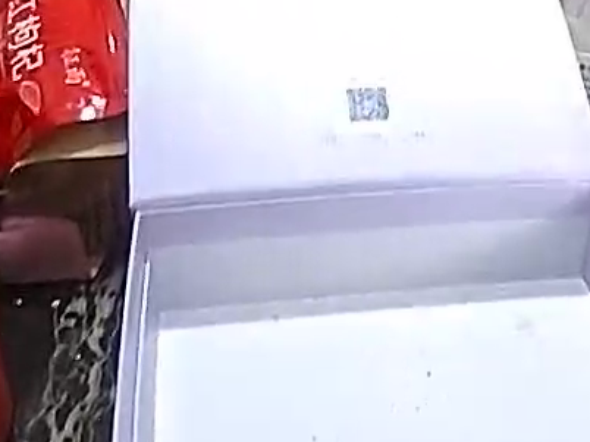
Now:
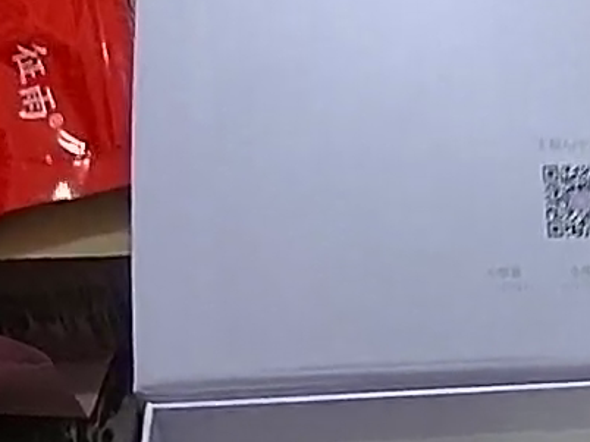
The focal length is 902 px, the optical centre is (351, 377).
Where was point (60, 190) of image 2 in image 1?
[89, 115]
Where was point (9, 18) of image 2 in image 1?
[57, 36]
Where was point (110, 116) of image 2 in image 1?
[117, 79]
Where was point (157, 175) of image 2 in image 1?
[143, 103]
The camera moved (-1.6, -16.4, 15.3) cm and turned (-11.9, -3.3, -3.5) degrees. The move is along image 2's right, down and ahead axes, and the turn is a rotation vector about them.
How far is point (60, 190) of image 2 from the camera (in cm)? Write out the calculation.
Match in image 1: (89, 115)
Lens distortion: too large to triangulate
Depth ≈ 21.9 cm
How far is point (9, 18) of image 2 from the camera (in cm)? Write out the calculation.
Match in image 1: (57, 36)
Lens distortion: too large to triangulate
Depth ≈ 22.5 cm
